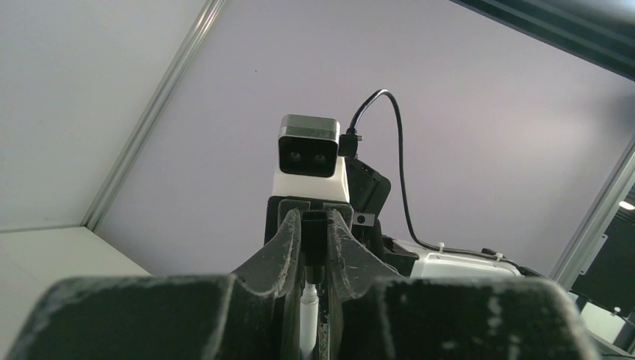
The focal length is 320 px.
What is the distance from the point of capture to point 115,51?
2.214 ft

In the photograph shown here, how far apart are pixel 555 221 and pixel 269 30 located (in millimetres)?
815

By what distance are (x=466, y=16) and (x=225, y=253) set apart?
813 millimetres

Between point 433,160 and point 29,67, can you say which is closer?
point 29,67

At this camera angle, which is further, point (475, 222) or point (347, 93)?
point (347, 93)

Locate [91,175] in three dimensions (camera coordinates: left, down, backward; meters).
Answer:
(0.552, -0.013, -0.773)

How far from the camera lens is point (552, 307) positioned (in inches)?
1.28

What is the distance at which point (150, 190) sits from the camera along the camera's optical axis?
838mm

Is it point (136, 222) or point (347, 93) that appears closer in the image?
point (347, 93)

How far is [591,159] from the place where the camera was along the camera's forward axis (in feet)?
2.29

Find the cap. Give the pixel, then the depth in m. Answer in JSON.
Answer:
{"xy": [314, 238], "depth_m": 0.128}

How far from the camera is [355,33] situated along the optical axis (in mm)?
790

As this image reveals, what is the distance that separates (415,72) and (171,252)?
75.3 cm

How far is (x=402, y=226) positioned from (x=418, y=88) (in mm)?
325

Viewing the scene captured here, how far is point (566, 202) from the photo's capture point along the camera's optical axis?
702 millimetres

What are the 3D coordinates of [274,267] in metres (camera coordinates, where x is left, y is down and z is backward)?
(0.012, 0.022, -0.084)

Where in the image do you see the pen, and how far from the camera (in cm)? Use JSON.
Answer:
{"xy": [308, 319], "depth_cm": 16.1}

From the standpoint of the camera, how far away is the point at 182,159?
2.732 feet

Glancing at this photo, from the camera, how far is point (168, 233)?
32.36 inches
